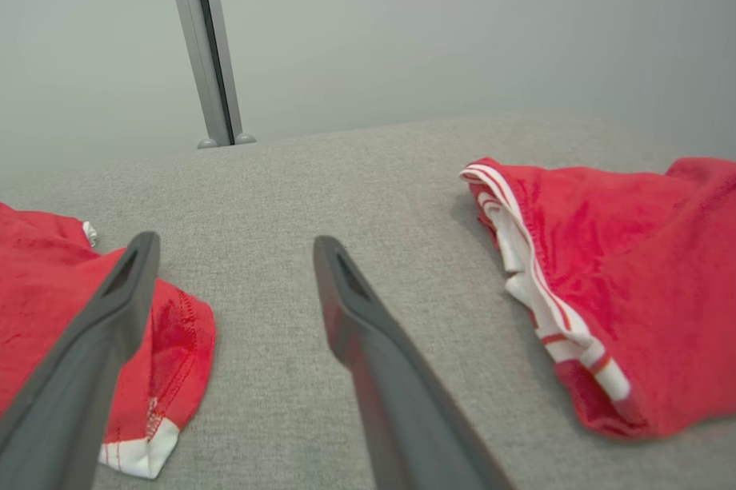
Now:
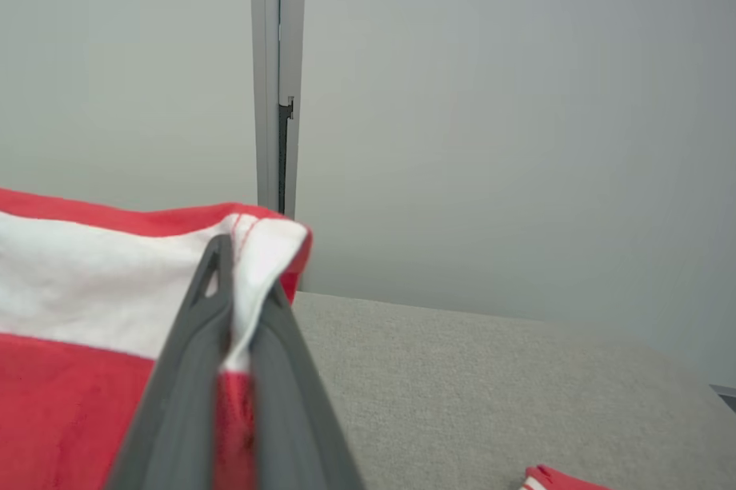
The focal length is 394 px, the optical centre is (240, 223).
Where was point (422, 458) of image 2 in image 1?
[373, 198]
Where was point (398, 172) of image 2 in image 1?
[324, 34]
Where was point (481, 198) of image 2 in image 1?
[405, 45]
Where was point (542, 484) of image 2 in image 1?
[485, 165]
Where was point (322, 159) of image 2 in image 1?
[250, 37]
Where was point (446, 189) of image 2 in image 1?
[372, 42]
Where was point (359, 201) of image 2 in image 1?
[295, 76]
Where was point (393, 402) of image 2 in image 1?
[341, 174]
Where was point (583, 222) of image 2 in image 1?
[502, 48]
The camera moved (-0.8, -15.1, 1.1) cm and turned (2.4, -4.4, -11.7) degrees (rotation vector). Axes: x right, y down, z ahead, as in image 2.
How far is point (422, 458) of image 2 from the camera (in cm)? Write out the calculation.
Match in image 1: (373, 198)
Lens distortion: small
Corrected for the turn = (373, 198) rotated by (-2.4, 4.4, 11.7) degrees = (408, 245)
Disparity in y = 245 - 458 = -213 px
Pixels from centre = 245 - 223 = 22 px
Depth = (focal length * move down - pixels from centre * move ahead) / disparity = (394 * (-15.1) - 22 * 1.1) / (-213) = (-5949.4 - 24.2) / (-213) = -5973.6 / (-213) = 28.0 cm
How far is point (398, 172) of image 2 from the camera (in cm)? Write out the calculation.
Match in image 1: (324, 34)
Lens distortion: small
Corrected for the turn = (324, 34) rotated by (-2.4, 4.4, 11.7) degrees = (390, 74)
Disparity in y = 74 - 172 = -98 px
Pixels from centre = 74 - 223 = -149 px
Depth = (focal length * move down - pixels from centre * move ahead) / disparity = (394 * (-15.1) - (-149) * 1.1) / (-98) = (-5949.4 - (-163.9)) / (-98) = -5785.5 / (-98) = 59.0 cm
